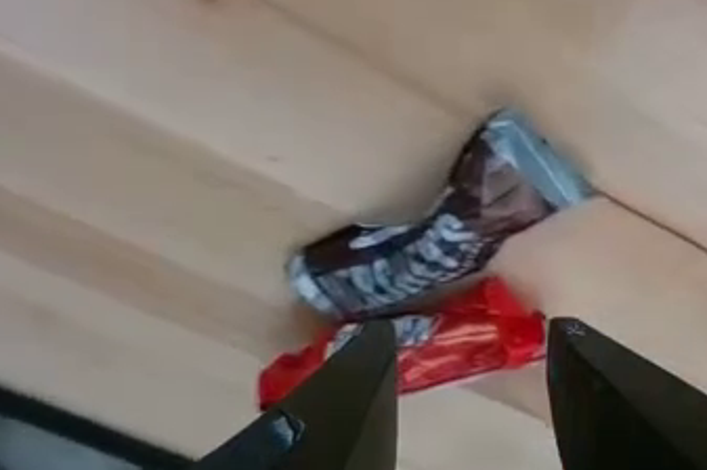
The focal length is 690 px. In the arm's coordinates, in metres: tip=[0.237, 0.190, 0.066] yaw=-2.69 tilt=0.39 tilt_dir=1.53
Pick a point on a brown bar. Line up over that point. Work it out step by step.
Brown bar: at (424, 244)
Going straight down, the gripper lands at: (519, 159)
Error right in the picture ≈ -0.020 m
Error up in the picture ≈ -0.020 m
Picture right, in the arm's axes = (cos(yaw), sin(yaw)) = (cos(-2.69), sin(-2.69)) = (-0.900, -0.436)
Picture up, in the arm's axes = (-sin(yaw), cos(yaw)) = (0.436, -0.900)
Move = error right × picture right + error up × picture up = -0.020 × (-0.900, -0.436) + (-0.020) × (0.436, -0.900) = (0.009, 0.027) m
Goal = tip + move = (0.237, 0.190) + (0.009, 0.027) = (0.246, 0.217) m
Length of the move = √(0.009² + 0.027²) = 0.028 m
Already lined up (within 0.02 m)? 0.028 ≥ 0.02, so no
